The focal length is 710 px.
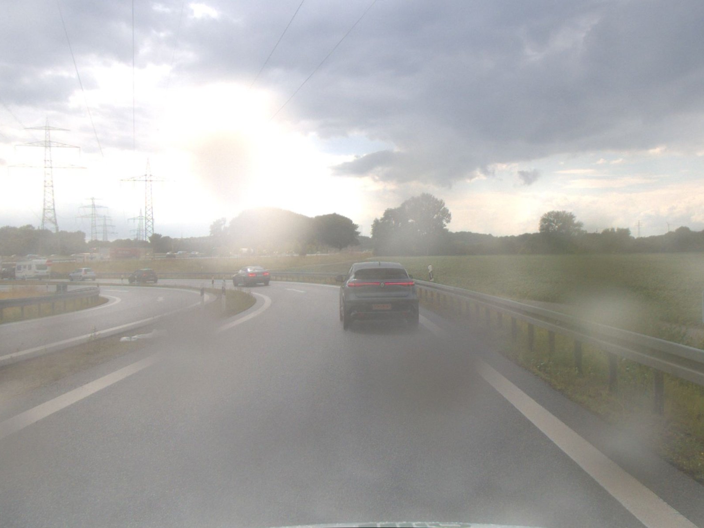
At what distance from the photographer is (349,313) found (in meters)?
15.4

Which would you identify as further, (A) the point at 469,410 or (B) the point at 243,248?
(B) the point at 243,248

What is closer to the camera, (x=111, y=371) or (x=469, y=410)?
(x=469, y=410)

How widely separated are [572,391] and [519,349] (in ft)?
11.5

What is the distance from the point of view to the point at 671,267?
7522mm

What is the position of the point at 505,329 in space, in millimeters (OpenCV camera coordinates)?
(3330, 1344, 15269)

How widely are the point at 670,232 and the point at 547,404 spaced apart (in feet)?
7.31

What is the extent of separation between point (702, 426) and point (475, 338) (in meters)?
7.62

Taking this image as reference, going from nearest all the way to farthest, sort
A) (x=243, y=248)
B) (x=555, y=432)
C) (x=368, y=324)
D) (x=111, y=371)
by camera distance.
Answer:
(x=555, y=432) < (x=111, y=371) < (x=368, y=324) < (x=243, y=248)

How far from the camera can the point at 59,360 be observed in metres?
12.3

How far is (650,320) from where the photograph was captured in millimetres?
12739

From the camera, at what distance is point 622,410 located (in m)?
7.38

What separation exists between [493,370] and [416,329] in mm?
5321

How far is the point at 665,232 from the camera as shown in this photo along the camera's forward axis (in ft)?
24.9

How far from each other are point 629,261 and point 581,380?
7.06 ft

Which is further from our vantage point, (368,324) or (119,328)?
(119,328)

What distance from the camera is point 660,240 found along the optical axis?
745 centimetres

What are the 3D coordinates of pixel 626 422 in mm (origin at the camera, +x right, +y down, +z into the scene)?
(2635, 1448, 6727)

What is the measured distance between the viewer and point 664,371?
7205 mm

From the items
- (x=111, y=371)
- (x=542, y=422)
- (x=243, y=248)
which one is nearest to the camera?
(x=542, y=422)

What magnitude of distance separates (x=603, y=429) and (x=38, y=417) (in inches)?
212

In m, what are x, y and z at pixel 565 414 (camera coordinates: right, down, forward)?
(2.17, 1.46, 7.17)

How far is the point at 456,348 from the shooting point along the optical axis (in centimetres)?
1246
